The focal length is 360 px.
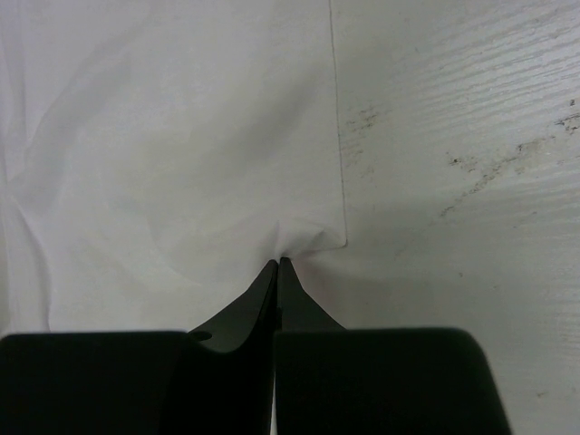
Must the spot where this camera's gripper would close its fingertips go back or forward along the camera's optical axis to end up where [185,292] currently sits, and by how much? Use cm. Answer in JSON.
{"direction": "forward", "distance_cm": 5.5}

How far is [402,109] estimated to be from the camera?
0.434 feet

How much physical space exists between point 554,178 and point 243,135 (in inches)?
4.87

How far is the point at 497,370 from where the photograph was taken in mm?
129

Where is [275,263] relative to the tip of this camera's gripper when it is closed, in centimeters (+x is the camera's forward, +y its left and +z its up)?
(-1.0, 0.1, 0.3)

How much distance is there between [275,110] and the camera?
15.9 cm

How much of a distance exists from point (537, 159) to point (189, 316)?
0.595ft

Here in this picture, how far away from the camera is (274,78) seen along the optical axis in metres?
0.157

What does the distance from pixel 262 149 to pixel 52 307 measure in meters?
0.238

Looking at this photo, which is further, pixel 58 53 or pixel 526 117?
pixel 58 53

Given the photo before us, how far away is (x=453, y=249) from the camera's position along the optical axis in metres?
0.131

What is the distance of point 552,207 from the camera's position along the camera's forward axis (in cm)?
11.4

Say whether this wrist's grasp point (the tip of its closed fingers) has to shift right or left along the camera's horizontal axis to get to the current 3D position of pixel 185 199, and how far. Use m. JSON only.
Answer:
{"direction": "left", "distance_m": 0.053}

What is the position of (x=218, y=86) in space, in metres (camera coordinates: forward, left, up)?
(0.172, 0.035, 0.065)

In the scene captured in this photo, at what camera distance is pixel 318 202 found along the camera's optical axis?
0.508 ft

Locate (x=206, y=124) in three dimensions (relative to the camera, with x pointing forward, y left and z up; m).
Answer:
(0.179, 0.043, 0.048)

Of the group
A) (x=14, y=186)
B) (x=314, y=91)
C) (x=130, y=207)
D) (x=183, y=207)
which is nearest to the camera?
(x=314, y=91)

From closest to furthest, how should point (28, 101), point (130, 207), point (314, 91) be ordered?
point (314, 91), point (130, 207), point (28, 101)

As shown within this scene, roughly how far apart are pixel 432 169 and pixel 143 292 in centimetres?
18.3

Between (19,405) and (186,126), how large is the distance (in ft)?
0.564

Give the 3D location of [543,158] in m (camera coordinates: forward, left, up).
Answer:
(0.113, -0.081, 0.020)

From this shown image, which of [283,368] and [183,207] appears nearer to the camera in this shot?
[283,368]

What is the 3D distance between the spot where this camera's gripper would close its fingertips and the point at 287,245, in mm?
18

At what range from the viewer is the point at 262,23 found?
15.6cm

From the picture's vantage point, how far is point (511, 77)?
115mm

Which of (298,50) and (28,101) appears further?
(28,101)

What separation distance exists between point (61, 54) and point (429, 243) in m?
0.254
